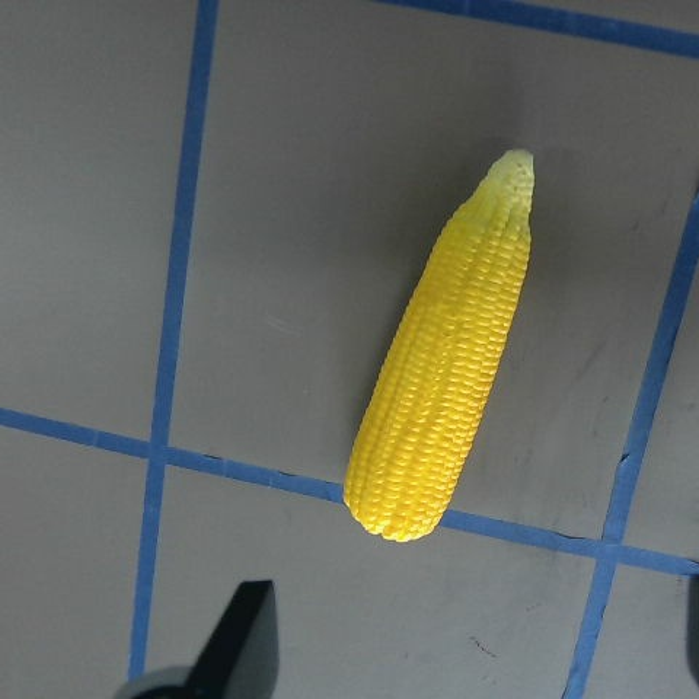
[request] would the yellow corn be more than 9 centimeters across
Answer yes or no.
[reply] no
[request] Okay, and how long is the yellow corn (cm)?
[reply] 18 centimeters or so.
[request] What distance is the yellow corn from the camera at (cm)?
[reply] It's 29 centimeters away.
